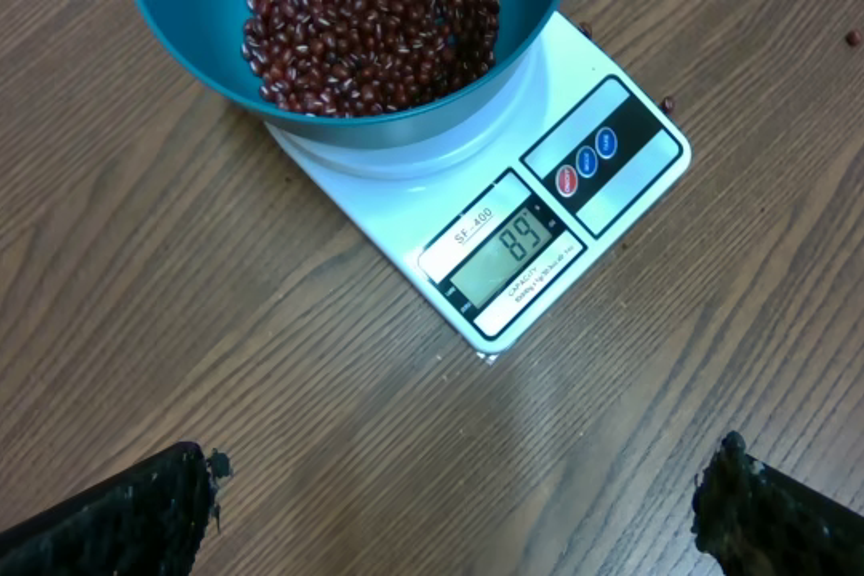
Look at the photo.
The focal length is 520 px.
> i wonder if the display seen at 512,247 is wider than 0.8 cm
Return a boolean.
True
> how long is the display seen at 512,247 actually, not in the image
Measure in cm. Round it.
5 cm.
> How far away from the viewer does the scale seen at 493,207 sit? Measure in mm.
255 mm.
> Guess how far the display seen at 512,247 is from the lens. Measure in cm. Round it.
25 cm.
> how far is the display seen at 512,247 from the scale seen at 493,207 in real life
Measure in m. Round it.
0.02 m.
